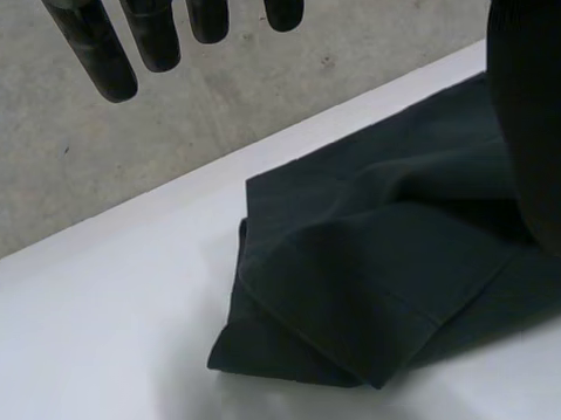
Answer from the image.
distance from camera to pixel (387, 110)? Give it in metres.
0.682 metres.
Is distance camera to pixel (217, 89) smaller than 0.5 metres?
No.
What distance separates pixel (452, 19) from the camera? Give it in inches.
32.3 inches.
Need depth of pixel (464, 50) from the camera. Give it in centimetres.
83.3 centimetres.
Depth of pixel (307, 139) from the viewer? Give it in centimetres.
66.3 centimetres.
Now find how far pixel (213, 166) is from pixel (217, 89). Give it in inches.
4.7 inches.
